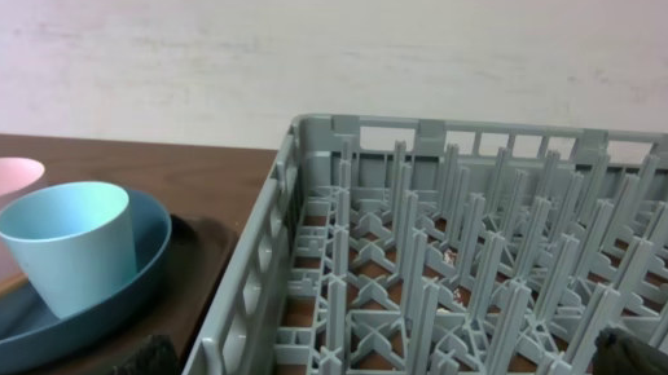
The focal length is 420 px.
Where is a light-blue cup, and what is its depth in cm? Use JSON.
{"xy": [79, 273], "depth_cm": 27.4}
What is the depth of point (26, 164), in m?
0.333
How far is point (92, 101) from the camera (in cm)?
57.7
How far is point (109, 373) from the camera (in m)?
0.073
